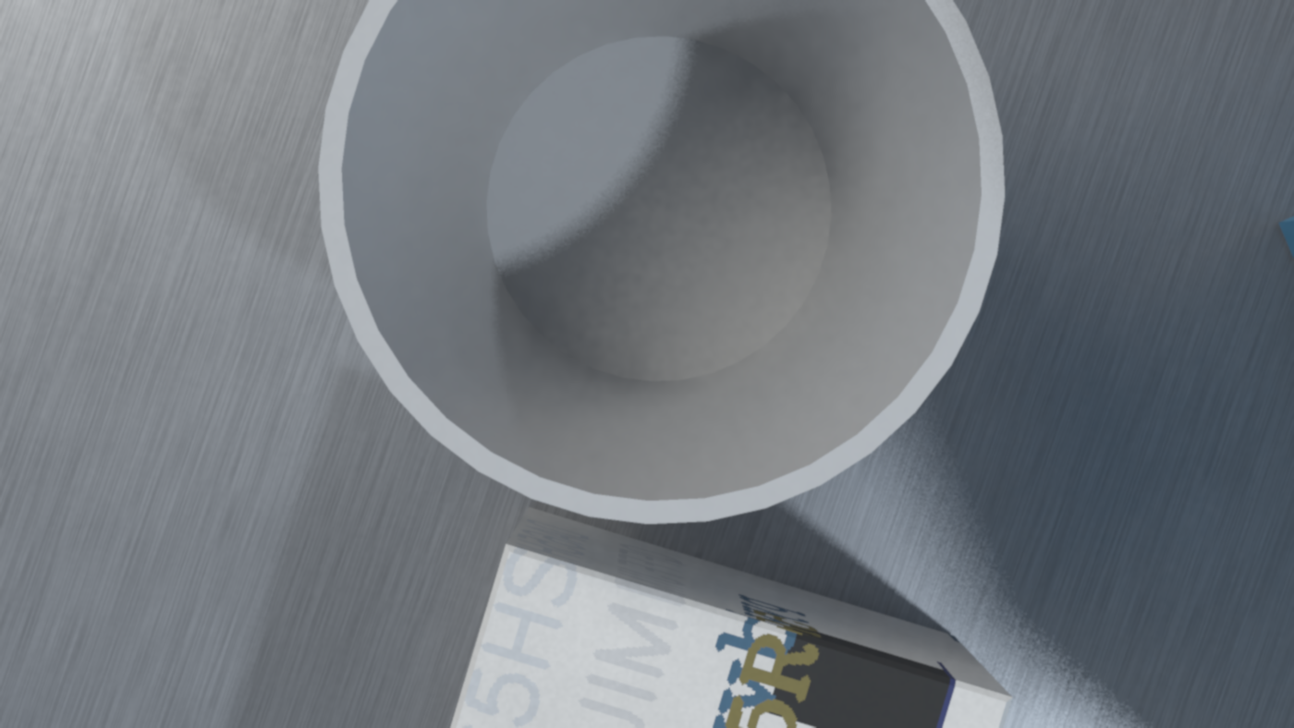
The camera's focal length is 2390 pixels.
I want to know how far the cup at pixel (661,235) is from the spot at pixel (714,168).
about 1.4 cm

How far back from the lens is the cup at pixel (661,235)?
about 38.9 cm

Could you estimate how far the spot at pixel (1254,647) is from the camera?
about 39.5 cm

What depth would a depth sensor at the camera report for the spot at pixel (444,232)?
about 36.0 cm

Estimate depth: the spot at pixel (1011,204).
about 39.3 cm

